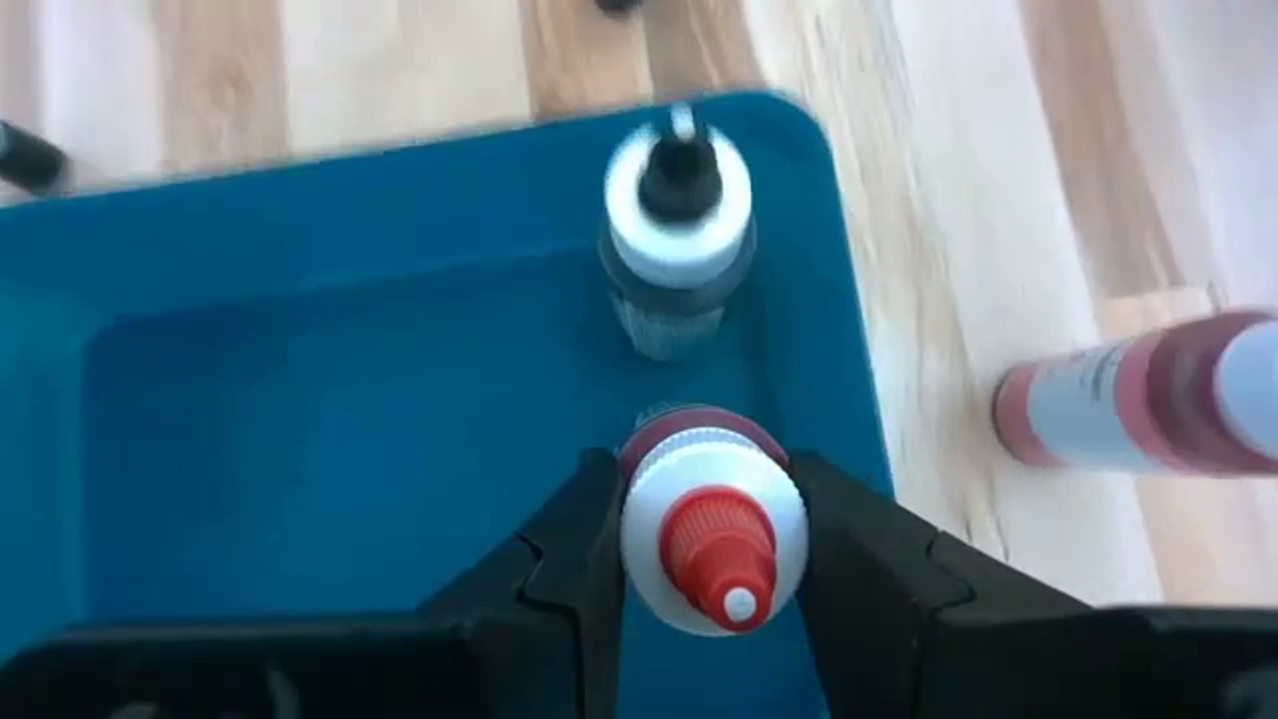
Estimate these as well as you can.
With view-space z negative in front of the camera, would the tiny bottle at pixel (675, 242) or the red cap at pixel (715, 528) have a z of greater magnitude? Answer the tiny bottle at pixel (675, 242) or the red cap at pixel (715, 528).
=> the tiny bottle
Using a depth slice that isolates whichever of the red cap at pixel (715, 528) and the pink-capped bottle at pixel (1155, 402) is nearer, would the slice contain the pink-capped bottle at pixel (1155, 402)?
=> no
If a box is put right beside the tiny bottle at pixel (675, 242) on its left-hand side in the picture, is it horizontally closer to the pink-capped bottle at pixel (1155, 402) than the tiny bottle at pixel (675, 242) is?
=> no
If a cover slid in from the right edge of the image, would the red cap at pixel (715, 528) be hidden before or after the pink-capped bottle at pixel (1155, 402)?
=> after
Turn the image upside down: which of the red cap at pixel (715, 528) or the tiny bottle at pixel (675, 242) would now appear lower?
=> the tiny bottle
